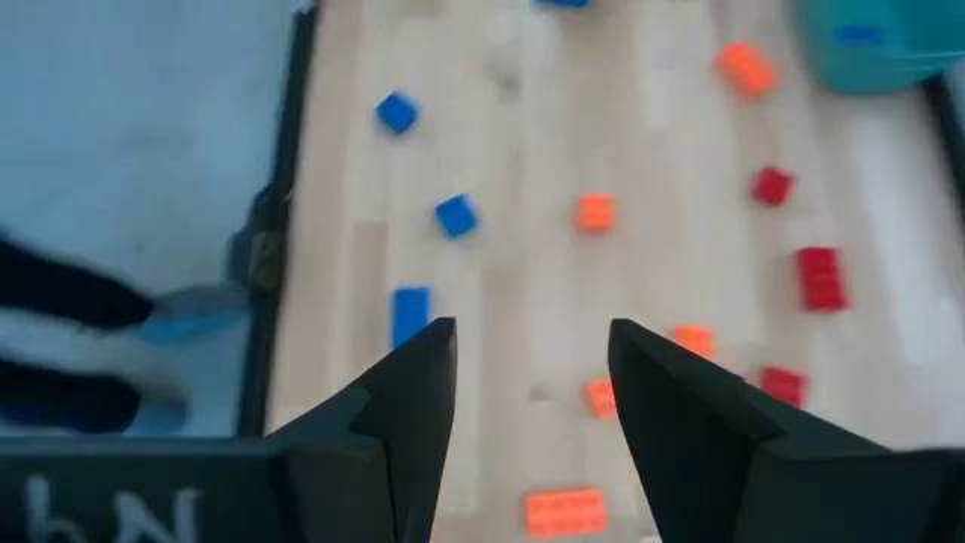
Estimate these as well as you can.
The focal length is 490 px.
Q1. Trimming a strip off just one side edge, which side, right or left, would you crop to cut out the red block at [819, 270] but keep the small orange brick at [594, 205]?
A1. right

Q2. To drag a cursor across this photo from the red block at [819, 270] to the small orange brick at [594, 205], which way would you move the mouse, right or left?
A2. left

